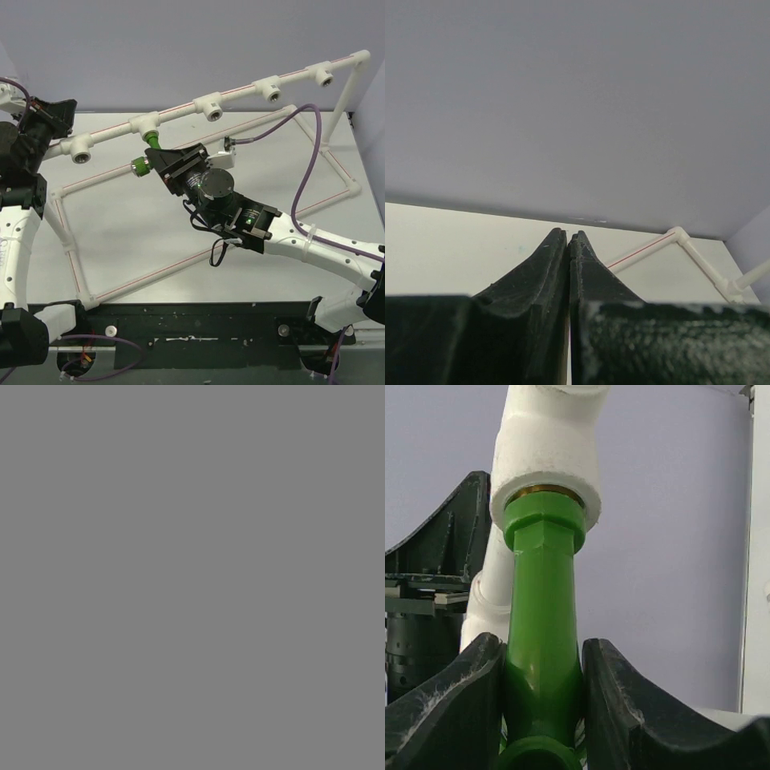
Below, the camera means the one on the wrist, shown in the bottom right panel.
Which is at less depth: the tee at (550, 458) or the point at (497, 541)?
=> The tee at (550, 458).
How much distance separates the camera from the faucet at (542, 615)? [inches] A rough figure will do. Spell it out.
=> Five inches.
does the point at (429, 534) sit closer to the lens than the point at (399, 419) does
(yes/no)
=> Yes.
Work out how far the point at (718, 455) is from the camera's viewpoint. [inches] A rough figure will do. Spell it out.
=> Thirty inches.
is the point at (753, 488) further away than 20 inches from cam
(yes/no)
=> Yes.
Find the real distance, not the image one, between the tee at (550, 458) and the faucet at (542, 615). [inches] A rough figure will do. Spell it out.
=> Two inches.
